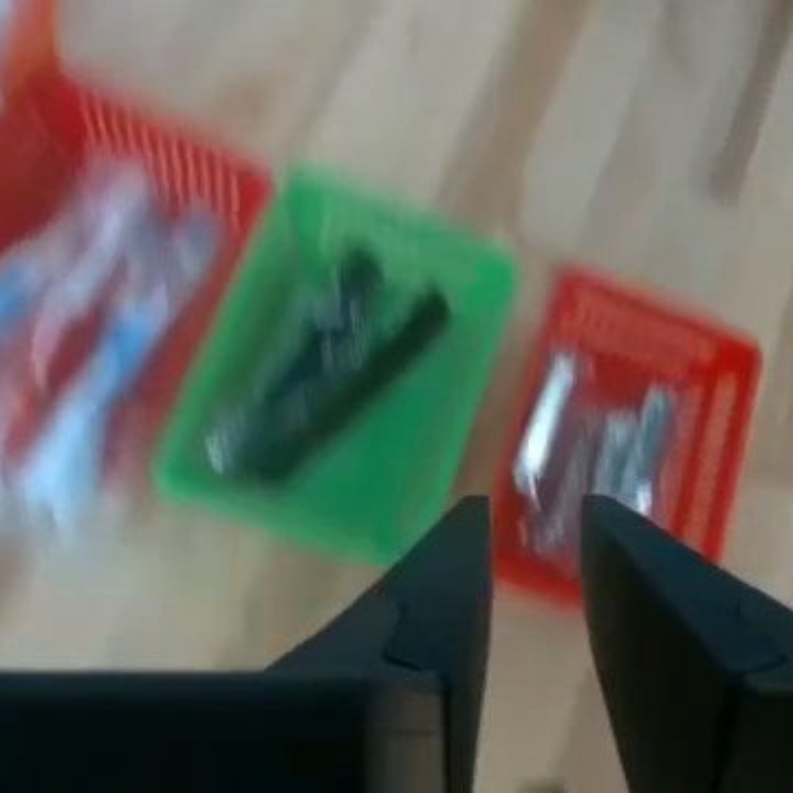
Depth-wise, along the approach, the green basket located at (355, 364) lies in front of the fingers by 23.7 centimeters.
To line up with the green basket located at (355, 364), the gripper must shift left.
